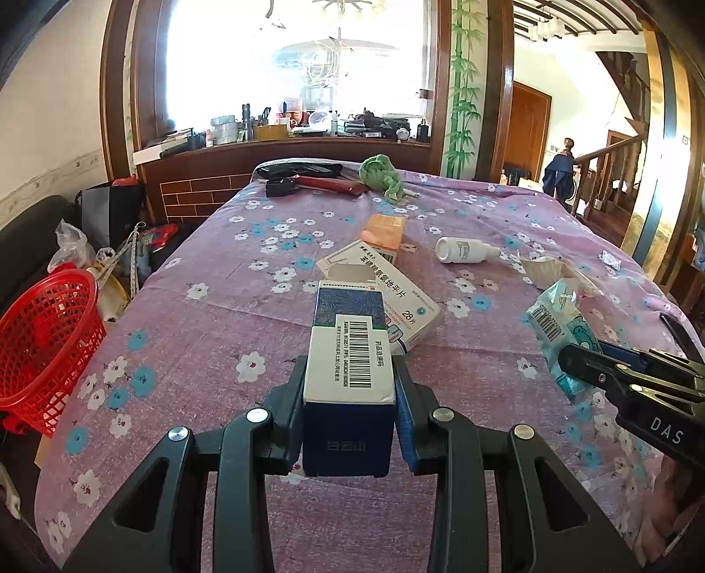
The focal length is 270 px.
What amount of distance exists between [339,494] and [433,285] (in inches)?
8.34

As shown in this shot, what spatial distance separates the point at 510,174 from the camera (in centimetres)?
360.2

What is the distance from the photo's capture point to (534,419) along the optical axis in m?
0.142

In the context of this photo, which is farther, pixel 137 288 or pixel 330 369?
pixel 137 288

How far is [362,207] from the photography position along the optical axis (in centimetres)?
44.6

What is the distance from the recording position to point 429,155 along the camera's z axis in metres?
0.828

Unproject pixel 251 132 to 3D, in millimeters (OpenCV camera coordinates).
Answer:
(-377, -612, 849)

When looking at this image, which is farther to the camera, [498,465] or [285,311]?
[285,311]

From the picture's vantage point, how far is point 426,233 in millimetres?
375

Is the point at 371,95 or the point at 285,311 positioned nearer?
the point at 285,311

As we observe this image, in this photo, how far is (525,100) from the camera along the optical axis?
3.022 metres

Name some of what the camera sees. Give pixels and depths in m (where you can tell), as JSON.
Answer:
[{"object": "wooden counter", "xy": [287, 149], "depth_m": 0.788}, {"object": "red basket", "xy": [40, 348]}]

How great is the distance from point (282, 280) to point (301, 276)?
20 mm

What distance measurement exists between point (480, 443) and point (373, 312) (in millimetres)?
79

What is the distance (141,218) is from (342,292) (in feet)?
4.244

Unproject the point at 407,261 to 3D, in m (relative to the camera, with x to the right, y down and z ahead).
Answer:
(0.065, -0.037, 0.306)

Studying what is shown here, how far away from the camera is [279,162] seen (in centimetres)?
60.2

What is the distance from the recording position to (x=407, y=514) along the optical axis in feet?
0.337
